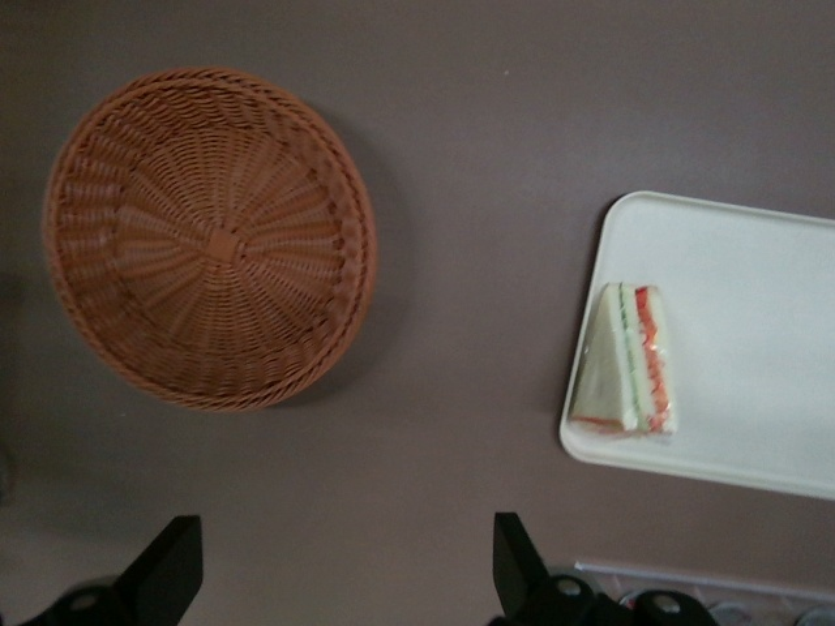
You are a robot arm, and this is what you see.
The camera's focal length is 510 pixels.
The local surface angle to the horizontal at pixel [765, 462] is 1 degree.
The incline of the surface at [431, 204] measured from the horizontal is 0 degrees.
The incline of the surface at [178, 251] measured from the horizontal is 4 degrees.
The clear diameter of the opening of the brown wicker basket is 272 millimeters.
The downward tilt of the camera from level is 80 degrees.
